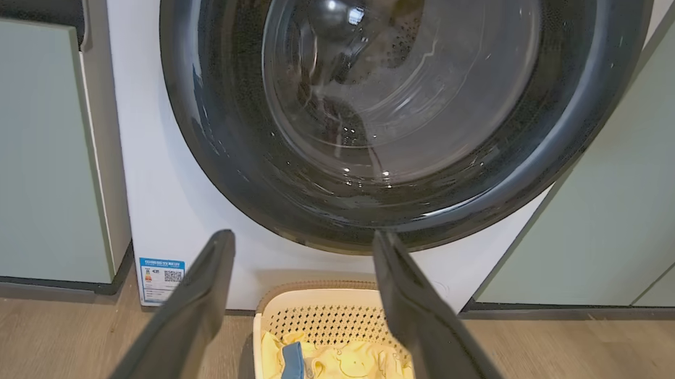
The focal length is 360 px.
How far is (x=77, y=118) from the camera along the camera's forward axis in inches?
14.79

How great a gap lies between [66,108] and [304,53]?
27.5 cm

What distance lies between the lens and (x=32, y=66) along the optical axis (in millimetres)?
335

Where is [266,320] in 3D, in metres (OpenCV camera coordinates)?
(-0.110, 0.202, 0.534)

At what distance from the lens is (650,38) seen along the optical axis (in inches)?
16.98

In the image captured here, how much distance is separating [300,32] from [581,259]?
2.105ft

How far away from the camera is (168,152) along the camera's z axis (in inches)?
16.44

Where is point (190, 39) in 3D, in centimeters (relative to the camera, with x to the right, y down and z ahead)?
(-14.0, -14.3, 32.5)

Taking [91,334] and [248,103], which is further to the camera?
[91,334]

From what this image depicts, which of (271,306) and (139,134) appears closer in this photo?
(139,134)

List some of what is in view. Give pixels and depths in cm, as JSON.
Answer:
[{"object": "door", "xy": [221, 118], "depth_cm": 38.3}]

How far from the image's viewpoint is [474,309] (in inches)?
30.73

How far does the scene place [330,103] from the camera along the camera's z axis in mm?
444

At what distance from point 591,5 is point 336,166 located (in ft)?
1.036

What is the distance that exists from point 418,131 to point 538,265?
15.21 inches

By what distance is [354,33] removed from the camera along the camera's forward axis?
40.1cm

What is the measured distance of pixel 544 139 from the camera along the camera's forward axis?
43.9cm

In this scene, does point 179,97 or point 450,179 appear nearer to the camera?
point 179,97
